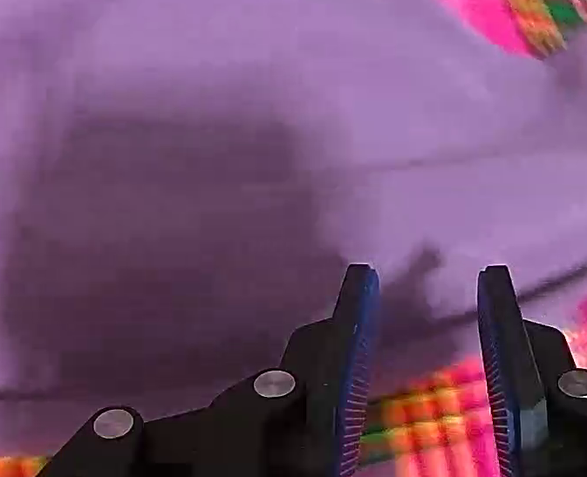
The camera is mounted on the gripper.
- Of the spot at column 323, row 443 and the spot at column 220, row 357, is the latter farther from the camera?
- Yes
- Of the spot at column 355, row 337 and the spot at column 449, row 396, is the latter farther from the camera?
- Yes
- Of the spot at column 267, row 412 and the spot at column 295, row 64, is the latter farther from the camera?
- Yes
- For the log: distance between the spot at column 295, row 64 and the spot at column 323, row 443?
- Roughly 5.6 inches
- Let me know the depth of the spot at column 540, row 357.
- Roughly 3.3 inches
- What distance separates the spot at column 449, row 396 from the spot at column 267, row 412?
- Roughly 4.4 inches
